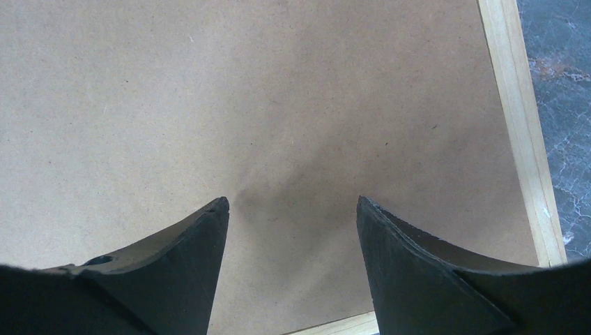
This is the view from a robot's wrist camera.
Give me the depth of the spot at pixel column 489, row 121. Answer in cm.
Roughly 14.9 cm.
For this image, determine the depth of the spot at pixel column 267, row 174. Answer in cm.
I'd estimate 16.1 cm.
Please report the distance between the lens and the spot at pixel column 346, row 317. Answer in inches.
It's 6.9 in away.
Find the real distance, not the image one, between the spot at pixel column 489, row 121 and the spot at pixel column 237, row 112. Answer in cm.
Looks like 12.7 cm.
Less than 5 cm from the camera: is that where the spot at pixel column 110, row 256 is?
no
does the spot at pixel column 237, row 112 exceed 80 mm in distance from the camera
yes
